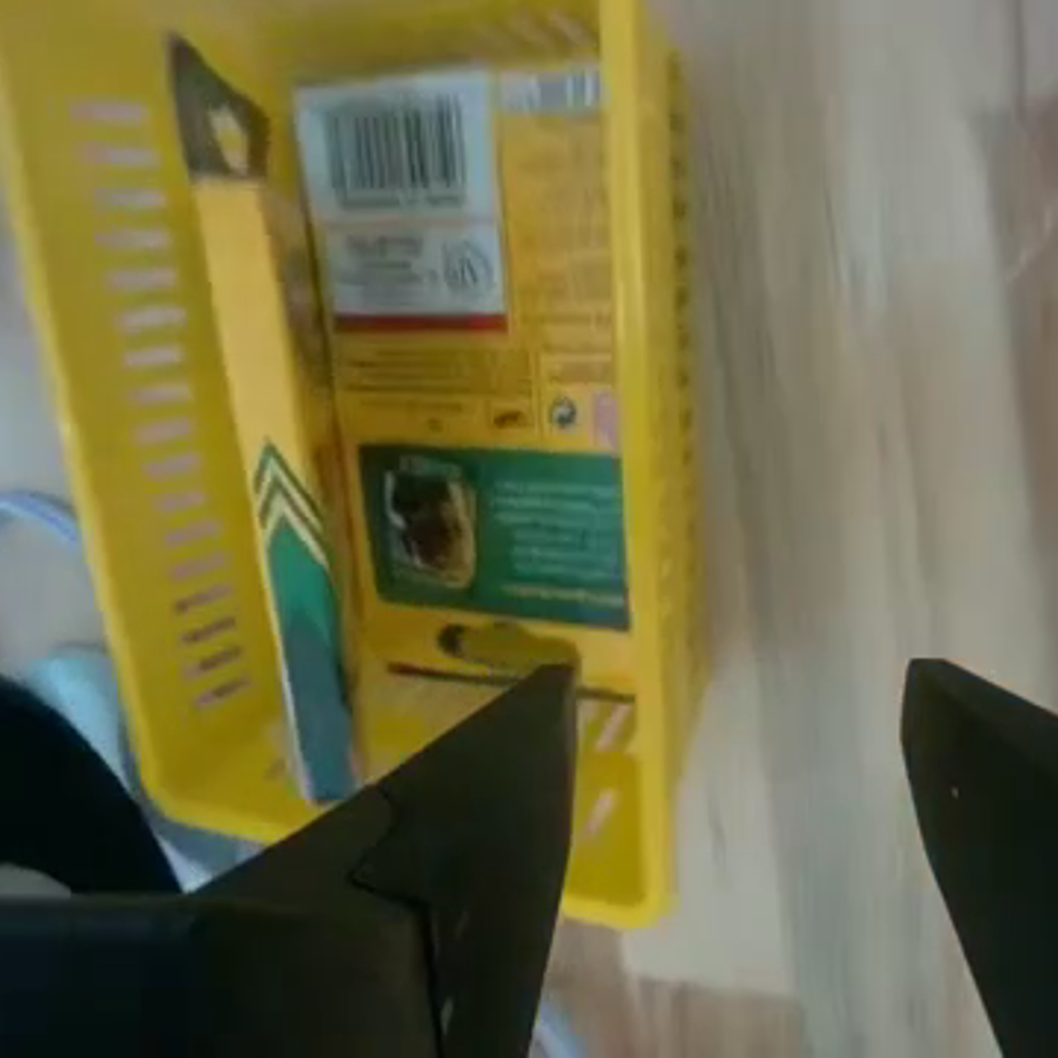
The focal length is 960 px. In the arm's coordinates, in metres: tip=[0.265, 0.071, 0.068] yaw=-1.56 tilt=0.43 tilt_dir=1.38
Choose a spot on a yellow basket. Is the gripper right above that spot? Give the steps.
Yellow basket: at (74, 54)
Going straight down, the gripper lands at: (892, 536)
Error right in the image ≈ -0.126 m
Error up in the image ≈ 0.084 m
Image right, in the arm's axes = (cos(yaw), sin(yaw)) = (cos(-1.56), sin(-1.56)) = (0.011, -1.000)
Image up, in the arm's axes = (-sin(yaw), cos(yaw)) = (1.000, 0.011)
Move = error right × image right + error up × image up = -0.126 × (0.011, -1.000) + 0.084 × (1.000, 0.011) = (0.083, 0.127) m
Target = tip + move = (0.265, 0.071) + (0.083, 0.127) = (0.348, 0.198) m
Length of the move = √(0.083² + 0.127²) = 0.152 m
Lined up (within 0.02 m)? 0.152 ≥ 0.02, so no
